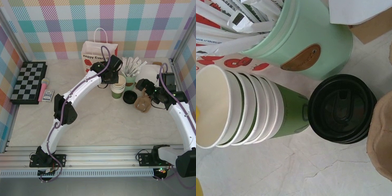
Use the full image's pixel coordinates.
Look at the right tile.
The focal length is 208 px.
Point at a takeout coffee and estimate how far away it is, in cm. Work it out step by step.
Pixel: (343, 108)
Endpoints: (331, 141), (349, 75)
Size in the image = sqrt((349 - 331)**2 + (141 - 75)**2) = 68 px
True size ~ 9.2 cm
Distance = focal length * true size / size in the image = 208 * 9.2 / 68 = 28.1 cm
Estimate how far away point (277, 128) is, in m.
0.247
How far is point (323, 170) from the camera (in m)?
0.329
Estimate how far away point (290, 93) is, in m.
0.279
